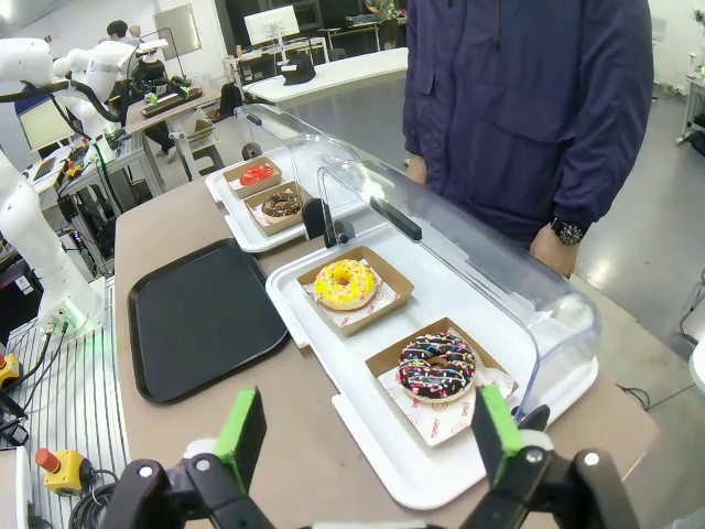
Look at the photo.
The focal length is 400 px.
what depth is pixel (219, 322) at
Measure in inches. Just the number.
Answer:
24.4
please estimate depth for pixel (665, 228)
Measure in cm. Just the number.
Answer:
172.2
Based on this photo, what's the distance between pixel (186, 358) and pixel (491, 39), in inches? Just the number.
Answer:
27.1
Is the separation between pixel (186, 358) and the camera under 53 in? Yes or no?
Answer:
yes
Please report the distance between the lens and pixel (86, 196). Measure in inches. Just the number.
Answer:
85.8
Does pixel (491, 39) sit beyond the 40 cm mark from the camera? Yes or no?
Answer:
yes
